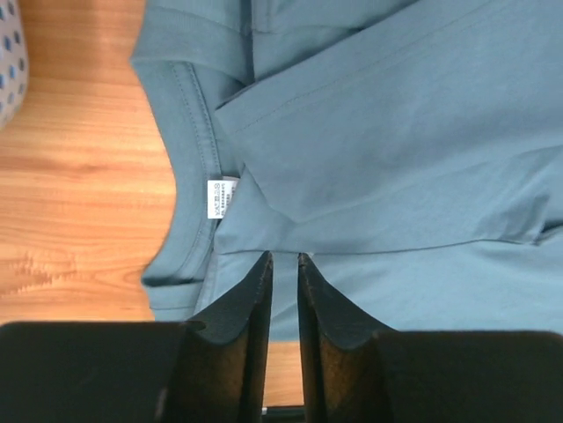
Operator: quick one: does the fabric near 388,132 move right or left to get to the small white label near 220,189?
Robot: left
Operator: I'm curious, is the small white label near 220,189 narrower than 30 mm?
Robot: yes
